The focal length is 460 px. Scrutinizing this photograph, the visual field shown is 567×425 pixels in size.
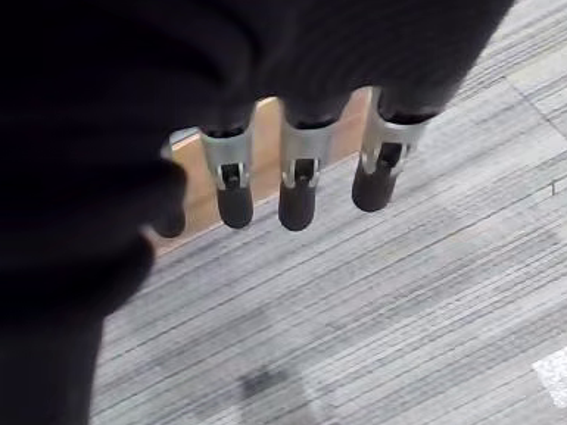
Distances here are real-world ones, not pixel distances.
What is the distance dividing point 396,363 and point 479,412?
0.09 m

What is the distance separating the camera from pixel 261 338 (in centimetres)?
57.1

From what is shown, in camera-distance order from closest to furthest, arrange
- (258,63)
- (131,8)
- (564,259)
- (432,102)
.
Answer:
(131,8) < (258,63) < (432,102) < (564,259)

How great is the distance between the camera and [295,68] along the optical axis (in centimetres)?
9.3

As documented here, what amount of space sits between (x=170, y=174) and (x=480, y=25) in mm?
70

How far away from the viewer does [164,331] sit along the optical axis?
0.58 m

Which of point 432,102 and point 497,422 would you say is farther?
point 497,422

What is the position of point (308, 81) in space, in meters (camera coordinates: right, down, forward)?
(0.005, -0.026, 0.099)

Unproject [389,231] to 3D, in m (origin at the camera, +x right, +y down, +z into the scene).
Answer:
(0.133, 0.026, 0.628)

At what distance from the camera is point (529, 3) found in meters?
0.78

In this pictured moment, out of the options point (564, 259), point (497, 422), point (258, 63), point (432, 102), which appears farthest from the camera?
point (564, 259)

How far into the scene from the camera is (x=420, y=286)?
0.59m

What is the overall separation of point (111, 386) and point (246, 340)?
0.19 meters

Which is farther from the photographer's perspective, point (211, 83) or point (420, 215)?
point (420, 215)

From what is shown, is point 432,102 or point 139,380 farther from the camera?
point 139,380

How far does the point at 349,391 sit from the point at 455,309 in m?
0.16

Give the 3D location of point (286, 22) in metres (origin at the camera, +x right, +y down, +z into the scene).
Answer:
(0.000, -0.029, 0.078)

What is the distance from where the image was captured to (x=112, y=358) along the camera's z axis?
1.877 feet

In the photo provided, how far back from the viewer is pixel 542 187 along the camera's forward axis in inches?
25.24

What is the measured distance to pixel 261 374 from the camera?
552mm

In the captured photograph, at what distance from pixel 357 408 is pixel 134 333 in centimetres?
29.2

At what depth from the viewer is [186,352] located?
56.8cm

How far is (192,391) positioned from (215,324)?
0.294 feet
